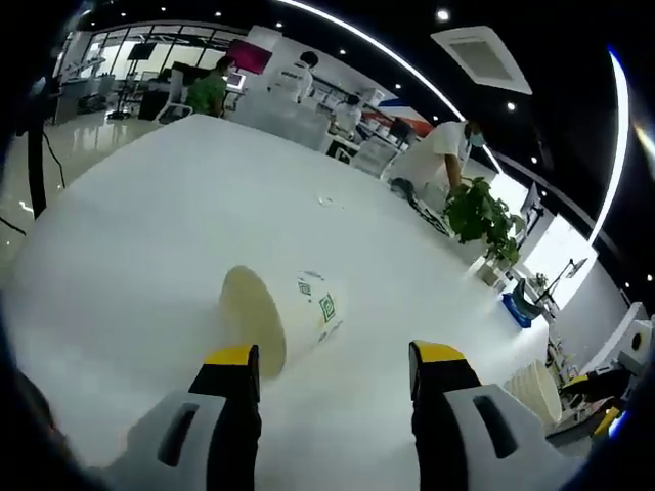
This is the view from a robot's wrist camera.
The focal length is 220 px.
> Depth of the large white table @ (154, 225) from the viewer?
About 184 mm from the camera.
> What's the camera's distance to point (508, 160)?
Roughly 3660 mm from the viewpoint.
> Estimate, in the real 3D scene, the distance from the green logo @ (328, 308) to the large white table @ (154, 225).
I get 214 mm.
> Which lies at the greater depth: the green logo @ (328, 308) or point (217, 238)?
Point (217, 238), I'd say.
